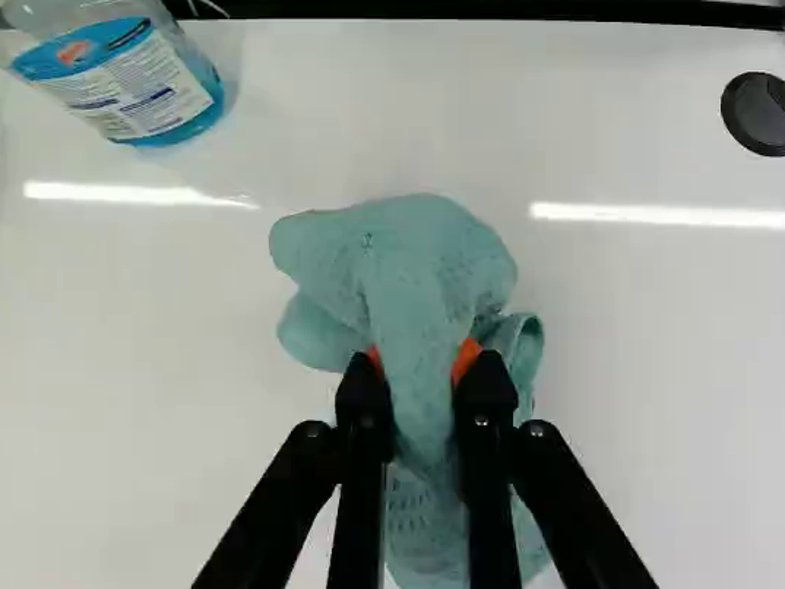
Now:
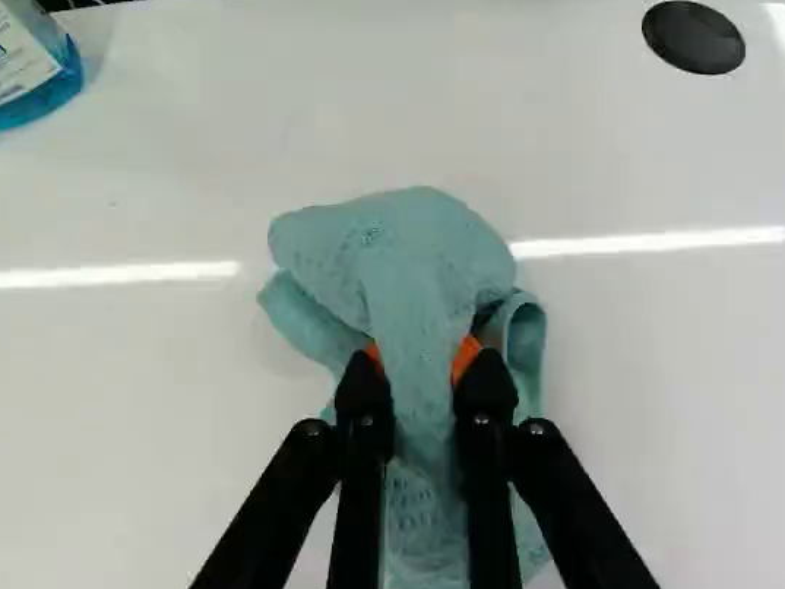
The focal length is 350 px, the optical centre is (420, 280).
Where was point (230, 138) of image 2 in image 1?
[354, 178]
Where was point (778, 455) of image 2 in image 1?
[741, 476]
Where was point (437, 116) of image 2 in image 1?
[527, 175]
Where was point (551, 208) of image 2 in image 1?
[611, 271]
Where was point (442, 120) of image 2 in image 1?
[530, 180]
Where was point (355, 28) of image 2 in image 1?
[461, 76]
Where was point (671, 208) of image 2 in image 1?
[707, 281]
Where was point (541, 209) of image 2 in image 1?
[602, 271]
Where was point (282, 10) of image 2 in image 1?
[396, 49]
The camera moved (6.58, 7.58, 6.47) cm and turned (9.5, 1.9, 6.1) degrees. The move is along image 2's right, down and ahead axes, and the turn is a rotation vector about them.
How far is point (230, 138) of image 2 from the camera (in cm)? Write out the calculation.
Match in image 1: (354, 178)
Lens distortion: small
Corrected for the turn = (354, 178) rotated by (-9.5, -1.9, -6.1) degrees = (337, 246)
Parallax in y = 246 − 138 = 108 px
Pixels from centre = 246 − 280 = -34 px
Depth = (focal length × move down − pixels from centre × move ahead) ÷ parallax = (350 × 7.58 − (-34) × 6.47) ÷ 108 = (2653 − (-219.98)) ÷ 108 = 2872.98 ÷ 108 = 26.6 cm
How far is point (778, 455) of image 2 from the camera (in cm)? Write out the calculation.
Match in image 1: (741, 476)
Lens distortion: too large to triangulate
Depth ≈ 19.3 cm
